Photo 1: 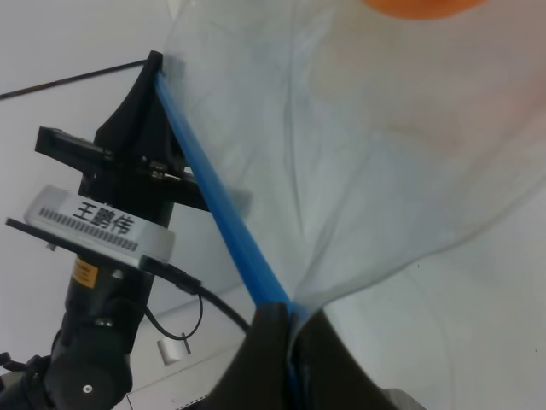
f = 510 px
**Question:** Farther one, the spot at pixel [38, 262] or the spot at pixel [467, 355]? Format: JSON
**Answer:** {"value": "spot at pixel [38, 262]"}

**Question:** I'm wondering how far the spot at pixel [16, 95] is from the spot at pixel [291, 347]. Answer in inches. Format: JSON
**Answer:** {"value_in": 25.6}

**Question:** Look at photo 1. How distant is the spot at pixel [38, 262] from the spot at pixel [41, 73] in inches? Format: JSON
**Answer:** {"value_in": 10.7}

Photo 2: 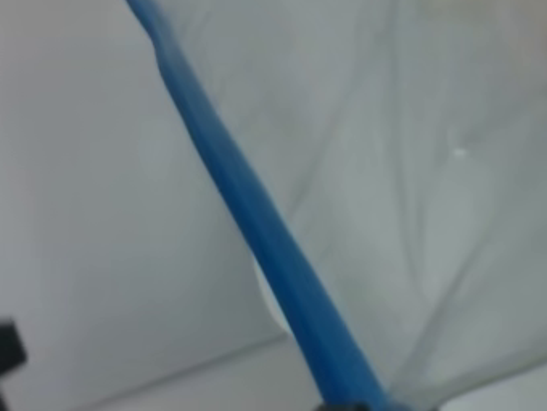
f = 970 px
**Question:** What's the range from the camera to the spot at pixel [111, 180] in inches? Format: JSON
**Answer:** {"value_in": 28.4}

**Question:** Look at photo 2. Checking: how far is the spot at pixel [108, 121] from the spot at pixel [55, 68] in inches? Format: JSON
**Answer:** {"value_in": 2.0}

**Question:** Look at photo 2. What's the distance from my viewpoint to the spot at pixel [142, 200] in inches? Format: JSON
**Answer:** {"value_in": 28.8}

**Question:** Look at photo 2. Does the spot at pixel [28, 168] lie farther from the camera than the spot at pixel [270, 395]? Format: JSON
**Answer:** {"value": false}

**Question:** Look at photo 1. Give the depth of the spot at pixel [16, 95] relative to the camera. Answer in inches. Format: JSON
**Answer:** {"value_in": 25.3}

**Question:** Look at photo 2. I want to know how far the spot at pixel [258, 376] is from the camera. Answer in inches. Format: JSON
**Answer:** {"value_in": 42.4}

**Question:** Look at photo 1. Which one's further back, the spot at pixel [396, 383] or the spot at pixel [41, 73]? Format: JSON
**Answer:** {"value": "spot at pixel [41, 73]"}

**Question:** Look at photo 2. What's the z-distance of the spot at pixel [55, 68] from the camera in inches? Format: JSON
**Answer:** {"value_in": 27.0}

